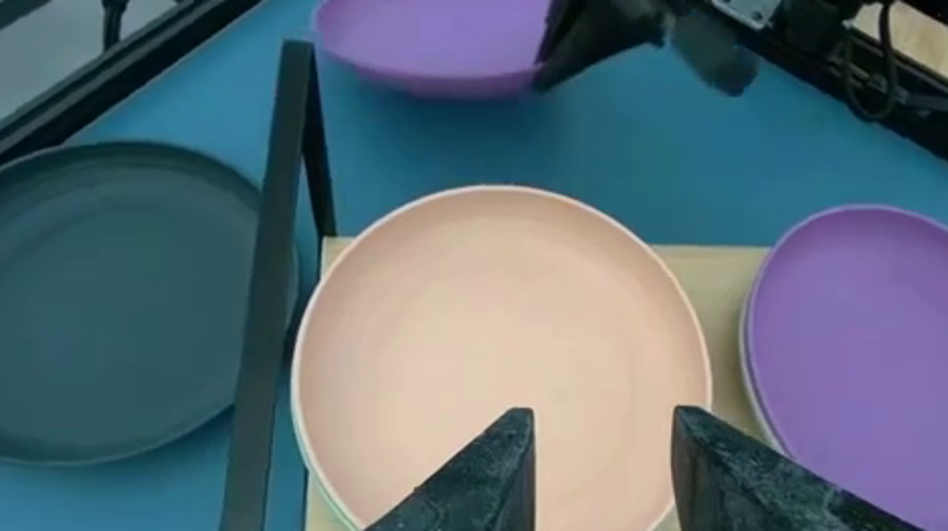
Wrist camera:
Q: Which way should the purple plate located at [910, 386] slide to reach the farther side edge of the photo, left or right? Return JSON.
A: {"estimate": "left"}
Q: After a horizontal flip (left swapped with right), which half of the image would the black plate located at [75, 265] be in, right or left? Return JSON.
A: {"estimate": "right"}
